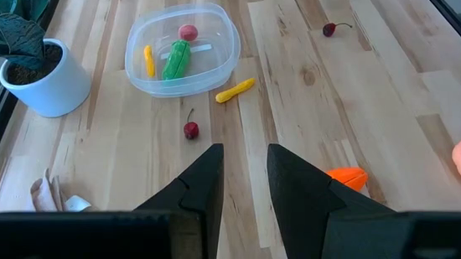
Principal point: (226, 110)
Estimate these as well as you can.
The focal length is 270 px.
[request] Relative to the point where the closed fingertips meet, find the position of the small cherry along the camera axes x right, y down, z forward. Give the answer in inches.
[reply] -2.2, 0.2, 10.1
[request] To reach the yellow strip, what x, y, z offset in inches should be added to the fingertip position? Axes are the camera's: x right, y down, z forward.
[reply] 0.1, -2.0, 11.4
